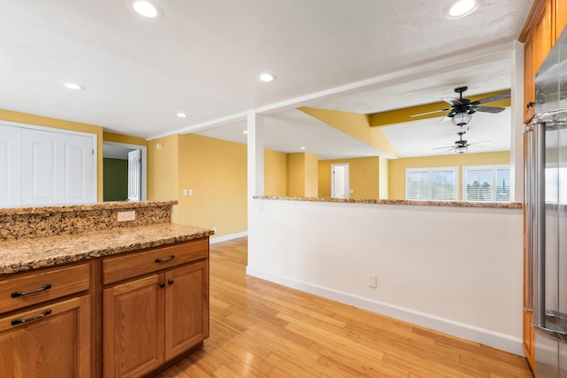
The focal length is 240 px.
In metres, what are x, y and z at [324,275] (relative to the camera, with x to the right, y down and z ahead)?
(0.47, 0.97, 2.67)

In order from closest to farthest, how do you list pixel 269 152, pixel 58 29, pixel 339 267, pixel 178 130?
pixel 58 29
pixel 339 267
pixel 178 130
pixel 269 152

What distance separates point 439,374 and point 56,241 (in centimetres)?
248

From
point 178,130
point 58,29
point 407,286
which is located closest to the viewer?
point 58,29

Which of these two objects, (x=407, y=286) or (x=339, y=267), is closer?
(x=407, y=286)

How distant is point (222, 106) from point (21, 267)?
2.69 m

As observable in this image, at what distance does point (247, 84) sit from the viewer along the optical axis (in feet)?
8.29

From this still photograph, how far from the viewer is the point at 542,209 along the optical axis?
1.04 m

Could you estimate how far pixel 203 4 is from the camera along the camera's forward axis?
1.41m

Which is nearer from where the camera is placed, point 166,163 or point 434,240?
point 434,240

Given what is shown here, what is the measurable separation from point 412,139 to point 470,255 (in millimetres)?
4652

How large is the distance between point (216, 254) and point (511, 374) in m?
3.85

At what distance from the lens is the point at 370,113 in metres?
4.58

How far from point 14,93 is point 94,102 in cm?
74

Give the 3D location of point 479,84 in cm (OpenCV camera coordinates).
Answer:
(254, -135, 306)

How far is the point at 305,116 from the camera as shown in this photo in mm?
3545

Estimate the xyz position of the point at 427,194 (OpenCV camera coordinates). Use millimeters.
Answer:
(5176, 214, 8498)

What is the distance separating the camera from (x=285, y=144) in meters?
5.72

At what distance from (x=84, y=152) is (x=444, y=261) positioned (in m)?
5.26

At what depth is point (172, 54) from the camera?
1942 millimetres

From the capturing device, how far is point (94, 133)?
4.17 m

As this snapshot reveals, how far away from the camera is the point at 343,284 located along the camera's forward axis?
2.53 m

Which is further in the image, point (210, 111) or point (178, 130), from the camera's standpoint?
point (178, 130)
